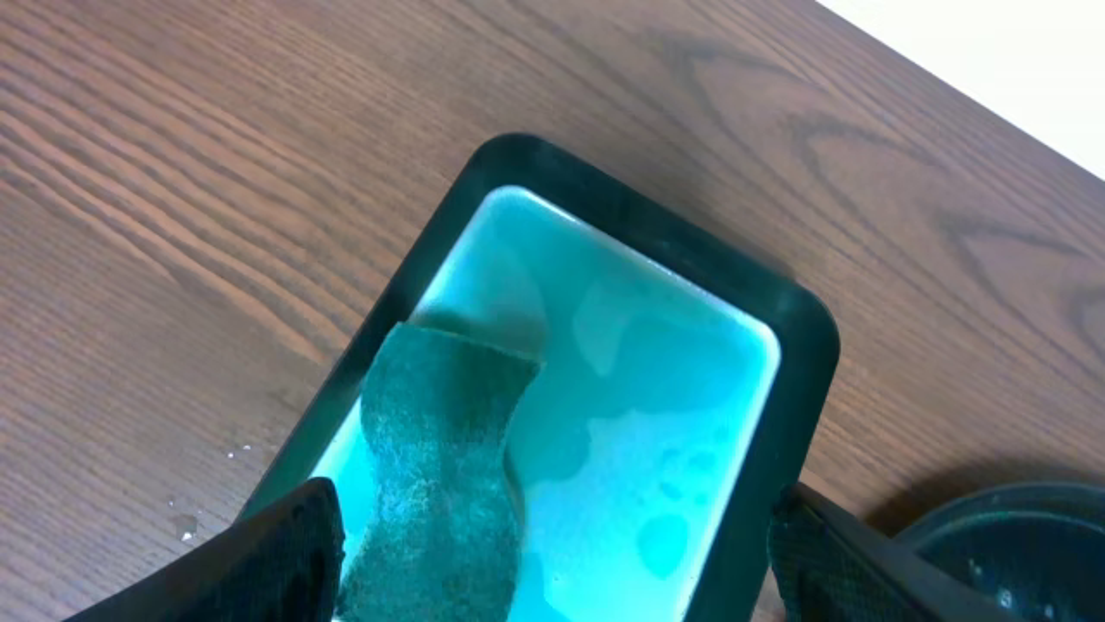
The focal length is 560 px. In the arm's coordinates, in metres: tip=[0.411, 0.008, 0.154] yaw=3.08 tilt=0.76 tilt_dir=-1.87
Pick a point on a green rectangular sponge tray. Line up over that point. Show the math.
Green rectangular sponge tray: pixel (684, 344)
Spot straight below the gripper: (480, 486)
Gap right in the image ≈ 0.099 m
Gap up in the image ≈ 0.066 m
Image right, in the arm's axes = (cos(yaw), sin(yaw)) = (cos(3.08), sin(3.08)) = (-0.998, 0.062)
Image up, in the arm's axes = (-sin(yaw), cos(yaw)) = (-0.062, -0.998)
Move = gap right * image right + gap up * image up = 0.099 * (-0.998, 0.062) + 0.066 * (-0.062, -0.998) = (-0.103, -0.060) m
Target = tip + move = (0.411, 0.008) + (-0.103, -0.060) = (0.308, -0.052) m
Length of the move = sqrt((-0.103)^2 + (-0.060)^2) = 0.119 m
Lined up before moving (within 0.02 m)? 0.119 >= 0.02, so no
